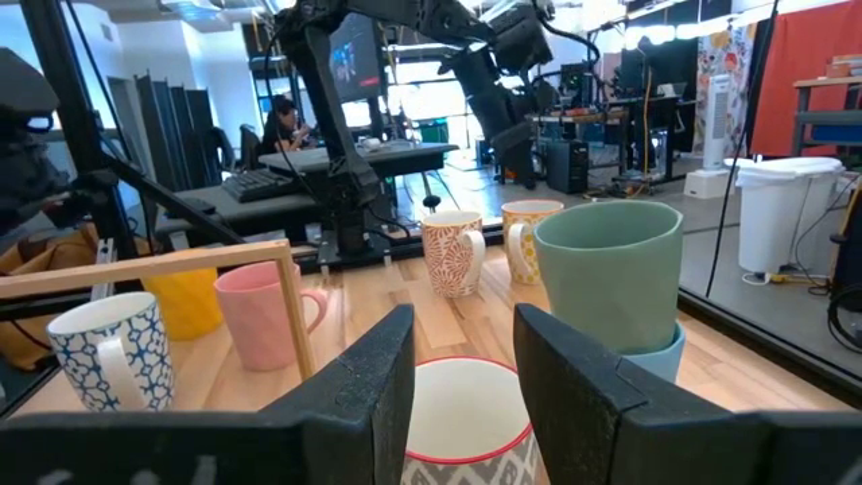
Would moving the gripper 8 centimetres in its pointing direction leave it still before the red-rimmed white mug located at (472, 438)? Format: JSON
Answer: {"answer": false}
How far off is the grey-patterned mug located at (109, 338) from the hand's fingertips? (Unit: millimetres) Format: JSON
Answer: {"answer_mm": 376}
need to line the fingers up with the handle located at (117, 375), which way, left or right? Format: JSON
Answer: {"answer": "left"}
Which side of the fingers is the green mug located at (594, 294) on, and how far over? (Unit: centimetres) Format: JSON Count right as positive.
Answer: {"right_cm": 8.7}
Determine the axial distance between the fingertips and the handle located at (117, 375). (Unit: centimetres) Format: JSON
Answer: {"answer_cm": 20.3}
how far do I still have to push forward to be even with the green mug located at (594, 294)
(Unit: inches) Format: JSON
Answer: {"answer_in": 5.4}
